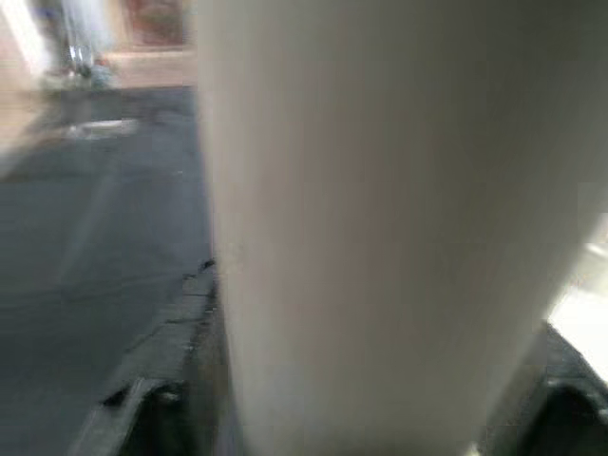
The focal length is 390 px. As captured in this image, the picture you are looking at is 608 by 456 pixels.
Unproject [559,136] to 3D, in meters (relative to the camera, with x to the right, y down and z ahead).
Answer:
(0.026, -0.009, 0.039)

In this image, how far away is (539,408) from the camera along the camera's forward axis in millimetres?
62

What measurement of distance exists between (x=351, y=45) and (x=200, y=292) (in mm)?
54

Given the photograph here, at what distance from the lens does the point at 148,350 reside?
6.3cm

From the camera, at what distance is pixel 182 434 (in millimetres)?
61

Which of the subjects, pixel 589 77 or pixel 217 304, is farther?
pixel 217 304

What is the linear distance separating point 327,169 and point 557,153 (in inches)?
0.95

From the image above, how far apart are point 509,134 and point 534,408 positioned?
49 millimetres

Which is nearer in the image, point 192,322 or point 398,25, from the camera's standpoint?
point 398,25

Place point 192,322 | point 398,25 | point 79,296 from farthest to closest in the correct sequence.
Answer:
1. point 79,296
2. point 192,322
3. point 398,25

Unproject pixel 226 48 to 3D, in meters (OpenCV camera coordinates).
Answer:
(-0.009, -0.020, 0.043)

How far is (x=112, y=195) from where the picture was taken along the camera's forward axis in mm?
430

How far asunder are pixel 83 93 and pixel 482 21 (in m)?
0.868

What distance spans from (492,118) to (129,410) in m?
0.060

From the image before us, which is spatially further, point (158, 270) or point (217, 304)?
point (158, 270)

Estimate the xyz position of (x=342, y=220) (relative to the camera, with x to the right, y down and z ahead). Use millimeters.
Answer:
(5, 0, 46)

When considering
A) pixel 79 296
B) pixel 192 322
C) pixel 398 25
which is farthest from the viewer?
pixel 79 296

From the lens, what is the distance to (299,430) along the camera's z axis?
0.061 metres

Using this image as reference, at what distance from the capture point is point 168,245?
35.8 centimetres

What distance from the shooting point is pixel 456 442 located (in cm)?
6.3

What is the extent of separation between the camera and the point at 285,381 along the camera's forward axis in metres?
0.057

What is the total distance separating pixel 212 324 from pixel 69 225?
38.4 centimetres

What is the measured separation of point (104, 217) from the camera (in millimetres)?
396
